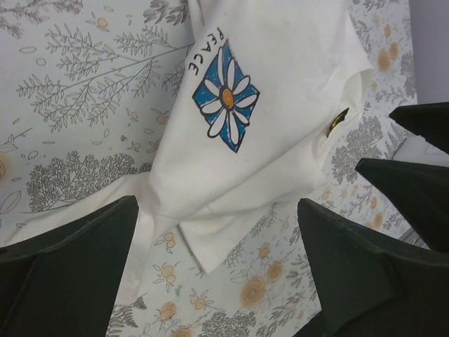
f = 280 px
Is the cloth at (273, 70) on the left or right of the gripper as seen in the photo? right
How far ahead, along the approach direction, is the cloth at (273, 70) from the gripper fingers, in centimetres? Leave out the unit. 18.4
